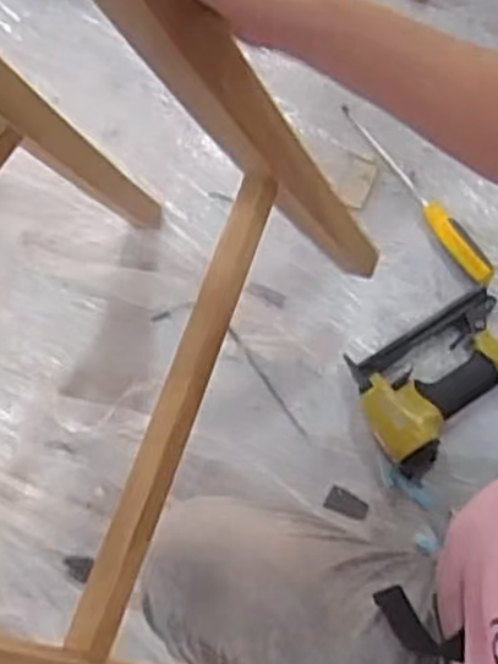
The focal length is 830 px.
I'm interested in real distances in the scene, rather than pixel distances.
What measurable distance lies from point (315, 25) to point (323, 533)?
17.54 inches

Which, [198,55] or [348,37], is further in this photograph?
[198,55]

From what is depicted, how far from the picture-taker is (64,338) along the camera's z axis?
96.4cm

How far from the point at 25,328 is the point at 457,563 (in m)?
0.564

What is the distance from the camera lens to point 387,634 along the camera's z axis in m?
0.616

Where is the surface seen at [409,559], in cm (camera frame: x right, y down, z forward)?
(13.0, 18.2, 68.5)

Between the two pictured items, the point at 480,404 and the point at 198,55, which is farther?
the point at 480,404

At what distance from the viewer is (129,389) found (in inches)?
37.08

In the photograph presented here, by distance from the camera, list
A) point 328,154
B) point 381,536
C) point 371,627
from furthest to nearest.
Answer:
point 328,154
point 381,536
point 371,627

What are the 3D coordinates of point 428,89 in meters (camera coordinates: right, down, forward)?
(0.105, -0.142, 0.470)

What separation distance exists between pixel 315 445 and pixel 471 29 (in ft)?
1.897

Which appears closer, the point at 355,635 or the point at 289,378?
the point at 355,635

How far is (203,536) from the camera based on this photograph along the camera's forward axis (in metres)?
0.772

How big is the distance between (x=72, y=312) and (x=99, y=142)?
221 mm

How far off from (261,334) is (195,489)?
17.8 cm

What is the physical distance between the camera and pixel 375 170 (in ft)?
3.248

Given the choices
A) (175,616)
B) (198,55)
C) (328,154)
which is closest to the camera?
(198,55)

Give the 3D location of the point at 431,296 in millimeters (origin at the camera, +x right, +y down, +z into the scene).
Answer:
(208, -40, 937)

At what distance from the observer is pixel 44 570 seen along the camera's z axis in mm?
882

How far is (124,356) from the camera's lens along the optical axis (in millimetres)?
955

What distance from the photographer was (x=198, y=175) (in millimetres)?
1021

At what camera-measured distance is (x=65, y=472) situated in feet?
3.013

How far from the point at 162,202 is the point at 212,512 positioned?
392 mm
